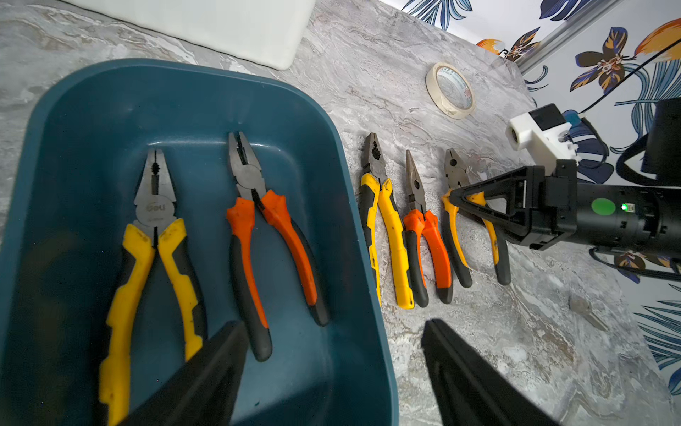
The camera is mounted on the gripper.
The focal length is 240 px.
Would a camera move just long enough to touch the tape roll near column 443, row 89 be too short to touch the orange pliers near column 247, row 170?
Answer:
no
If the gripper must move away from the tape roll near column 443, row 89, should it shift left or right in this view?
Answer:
left
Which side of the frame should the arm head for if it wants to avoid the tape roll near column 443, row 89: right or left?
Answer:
left
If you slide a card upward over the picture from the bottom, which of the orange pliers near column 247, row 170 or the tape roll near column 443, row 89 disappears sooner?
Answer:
the orange pliers
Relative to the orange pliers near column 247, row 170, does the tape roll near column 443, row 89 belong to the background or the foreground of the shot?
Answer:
the background
